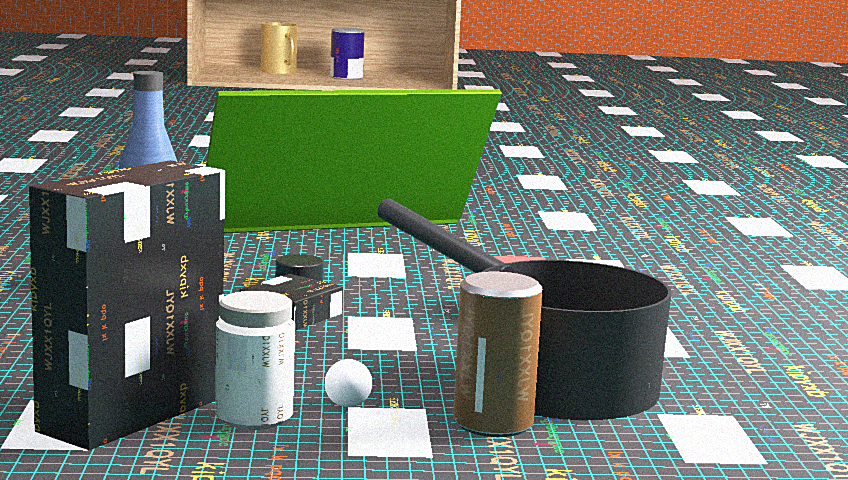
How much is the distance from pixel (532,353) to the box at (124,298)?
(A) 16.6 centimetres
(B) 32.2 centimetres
B
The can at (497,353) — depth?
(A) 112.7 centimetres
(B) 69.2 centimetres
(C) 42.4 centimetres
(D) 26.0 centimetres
A
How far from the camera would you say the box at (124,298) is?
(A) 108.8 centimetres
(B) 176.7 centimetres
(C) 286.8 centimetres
A
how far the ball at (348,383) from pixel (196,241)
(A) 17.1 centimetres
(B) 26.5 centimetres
A
